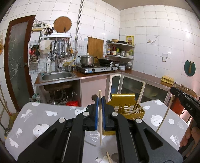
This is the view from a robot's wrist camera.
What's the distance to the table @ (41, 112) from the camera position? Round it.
From where the picture was taken, the table @ (41, 112) is about 31 cm away.
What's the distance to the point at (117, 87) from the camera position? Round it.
From where the picture was taken, the point at (117, 87) is about 165 cm away.
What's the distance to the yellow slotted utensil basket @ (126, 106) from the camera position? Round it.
From where the picture was taken, the yellow slotted utensil basket @ (126, 106) is about 32 cm away.
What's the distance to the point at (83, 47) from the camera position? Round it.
From where the picture was taken, the point at (83, 47) is about 151 cm away.
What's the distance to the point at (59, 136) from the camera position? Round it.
From where the picture was taken, the point at (59, 136) is about 4 cm away.
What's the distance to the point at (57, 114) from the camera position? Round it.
From where the picture was taken, the point at (57, 114) is about 35 cm away.
